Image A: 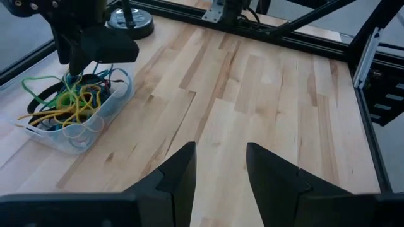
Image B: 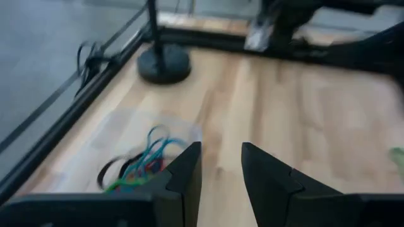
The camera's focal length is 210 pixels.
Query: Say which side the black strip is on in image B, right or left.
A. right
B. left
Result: B.
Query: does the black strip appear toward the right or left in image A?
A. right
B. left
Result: A.
